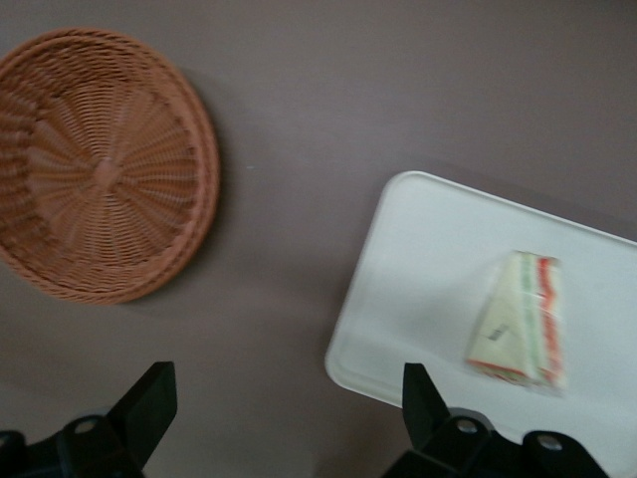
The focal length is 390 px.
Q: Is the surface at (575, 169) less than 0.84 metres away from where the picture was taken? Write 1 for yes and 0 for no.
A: 1
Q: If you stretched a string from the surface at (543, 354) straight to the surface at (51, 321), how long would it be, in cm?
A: About 60.9 centimetres.
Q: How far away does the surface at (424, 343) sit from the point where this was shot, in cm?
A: About 44.8 centimetres.
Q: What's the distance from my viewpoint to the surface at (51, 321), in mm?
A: About 499 millimetres.
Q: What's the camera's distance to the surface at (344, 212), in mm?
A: About 442 millimetres.
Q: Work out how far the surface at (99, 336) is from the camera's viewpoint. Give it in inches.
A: About 19.5 inches.
